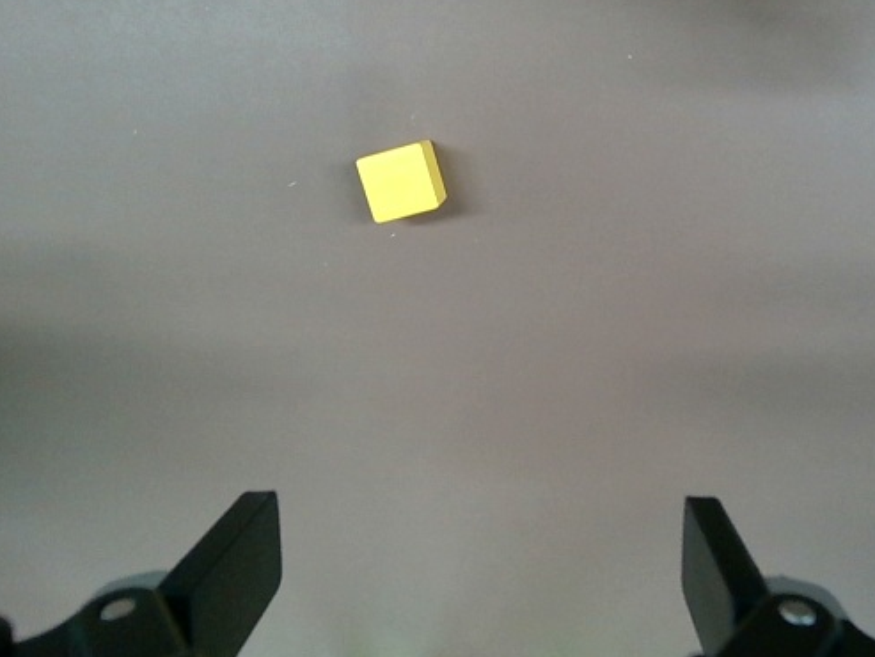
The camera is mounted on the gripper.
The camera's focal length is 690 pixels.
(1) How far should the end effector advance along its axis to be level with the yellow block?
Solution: Approximately 35.0 cm.
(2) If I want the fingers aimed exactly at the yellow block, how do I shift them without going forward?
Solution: 8.3 cm left and 8.3 cm up in the gripper frame.
